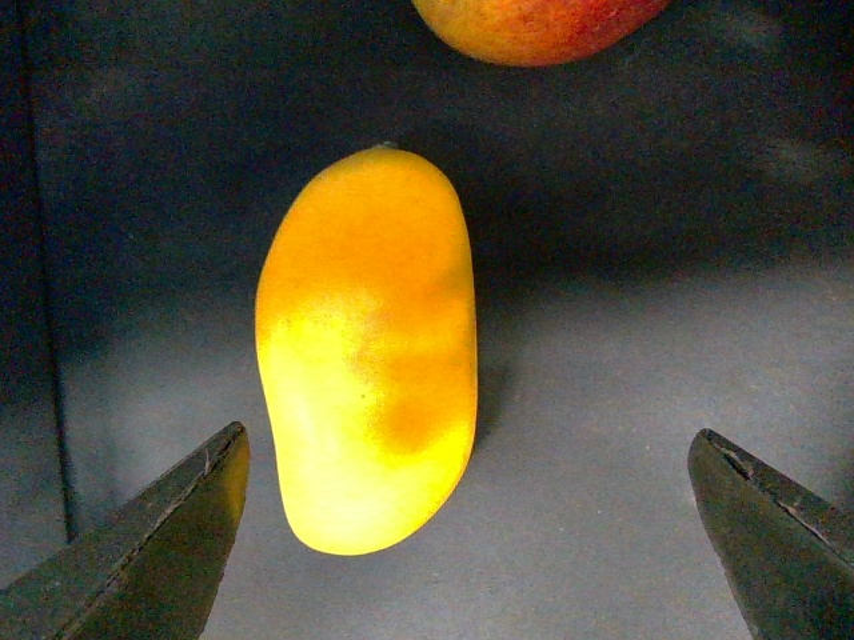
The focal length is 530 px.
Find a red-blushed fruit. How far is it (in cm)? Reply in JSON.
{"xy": [534, 24], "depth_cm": 12.9}
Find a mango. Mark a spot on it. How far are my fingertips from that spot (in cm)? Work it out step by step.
Where the fingertips would meet: at (468, 445), depth: about 10.0 cm
Mango: at (367, 352), depth: about 12.3 cm
Forward = object depth - fingertip depth = 12.3 - 10.0 = 2.3 cm
Right of the fingertips: about -2.2 cm
Down from the fingertips: about -1.6 cm
Straight-line distance = sqrt(forward^2 + right^2 + down^2) = sqrt(2.3^2 + (-2.2)^2 + (-1.6)^2) = 3.6 cm
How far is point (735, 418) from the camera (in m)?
0.154
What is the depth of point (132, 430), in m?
0.202
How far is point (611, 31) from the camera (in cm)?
13.8
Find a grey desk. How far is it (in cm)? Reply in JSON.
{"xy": [627, 402], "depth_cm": 16.2}
